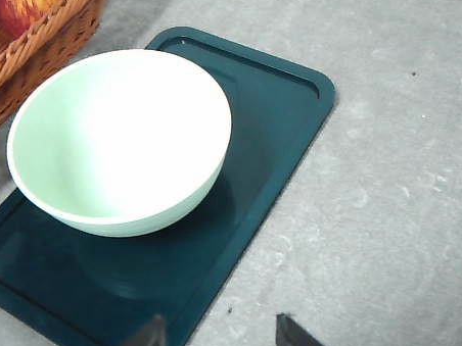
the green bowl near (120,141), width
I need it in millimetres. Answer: 129
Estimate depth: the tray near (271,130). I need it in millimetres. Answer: 342
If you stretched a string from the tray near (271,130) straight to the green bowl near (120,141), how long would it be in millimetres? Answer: 110
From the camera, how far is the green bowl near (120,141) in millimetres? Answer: 326
